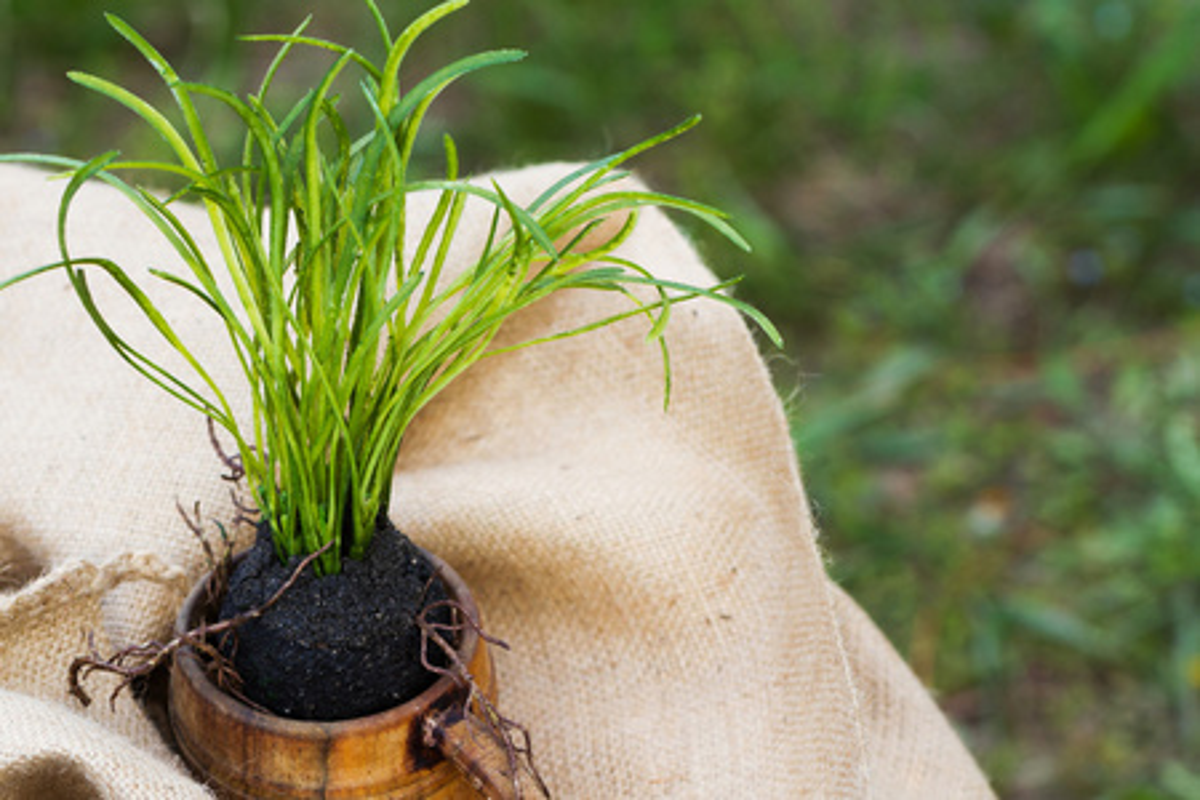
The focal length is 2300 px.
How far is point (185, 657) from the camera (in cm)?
58.3
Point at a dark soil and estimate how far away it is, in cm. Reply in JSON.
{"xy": [334, 630], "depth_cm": 57.5}
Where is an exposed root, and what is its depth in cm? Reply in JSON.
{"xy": [164, 652], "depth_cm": 57.7}
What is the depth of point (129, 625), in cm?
65.5
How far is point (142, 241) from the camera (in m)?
0.760
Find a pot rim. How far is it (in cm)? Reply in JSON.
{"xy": [332, 726], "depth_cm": 56.3}
